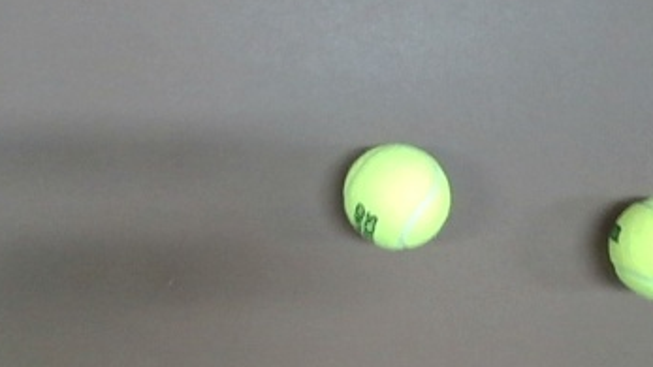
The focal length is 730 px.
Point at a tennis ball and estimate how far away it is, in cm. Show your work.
Pixel: (394, 189)
Edge pixels: (344, 205), (448, 187)
Apparent size = √((448 − 344)² + (205 − 187)²) = 106 px
Actual size ≈ 6.7 cm
Distance from the camera = focal length × actual size / apparent size = 730 × 6.7 / 106 = 46.1 cm
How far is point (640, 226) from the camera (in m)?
0.48
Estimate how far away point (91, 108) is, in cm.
48.6
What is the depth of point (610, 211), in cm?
51.7
